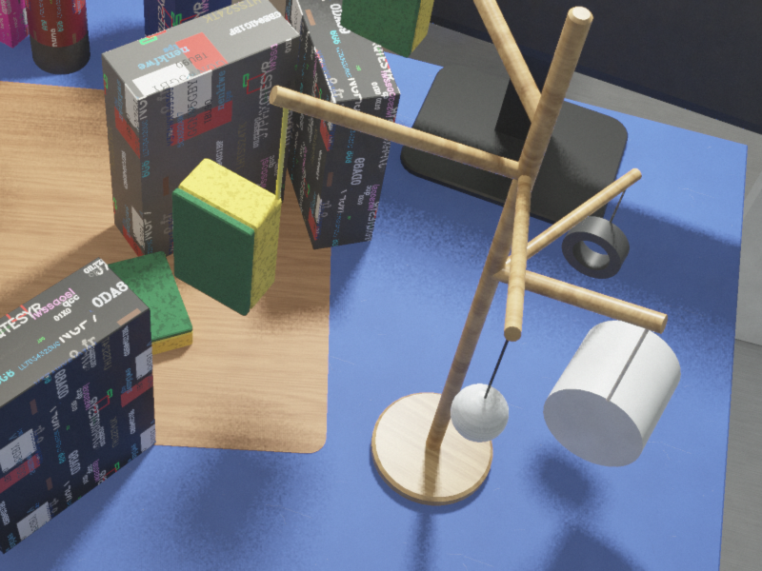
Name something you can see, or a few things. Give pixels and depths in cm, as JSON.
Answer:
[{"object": "ball", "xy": [479, 413], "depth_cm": 66.5}, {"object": "box", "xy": [195, 111], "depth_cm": 103.6}]

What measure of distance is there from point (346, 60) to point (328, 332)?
25.4 centimetres

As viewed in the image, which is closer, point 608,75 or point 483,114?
point 608,75

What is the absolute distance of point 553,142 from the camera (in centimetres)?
131.3

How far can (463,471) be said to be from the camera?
106.7cm

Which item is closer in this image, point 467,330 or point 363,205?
point 467,330

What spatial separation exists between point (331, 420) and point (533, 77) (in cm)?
40.8

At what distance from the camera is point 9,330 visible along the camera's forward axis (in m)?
0.866

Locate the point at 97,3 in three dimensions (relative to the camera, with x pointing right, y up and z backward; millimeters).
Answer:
(-313, 312, -1360)

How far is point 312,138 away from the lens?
3.693 feet

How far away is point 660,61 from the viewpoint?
1156 millimetres

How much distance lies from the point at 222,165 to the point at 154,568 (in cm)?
36.1

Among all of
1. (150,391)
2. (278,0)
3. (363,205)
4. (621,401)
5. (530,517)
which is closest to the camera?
(621,401)

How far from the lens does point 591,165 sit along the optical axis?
1.301 metres

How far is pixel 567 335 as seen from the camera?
3.878 feet

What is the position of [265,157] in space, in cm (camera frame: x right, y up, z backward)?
(-10.8, 12.0, -115.0)

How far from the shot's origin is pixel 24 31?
130.7 centimetres

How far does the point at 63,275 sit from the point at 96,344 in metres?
0.297
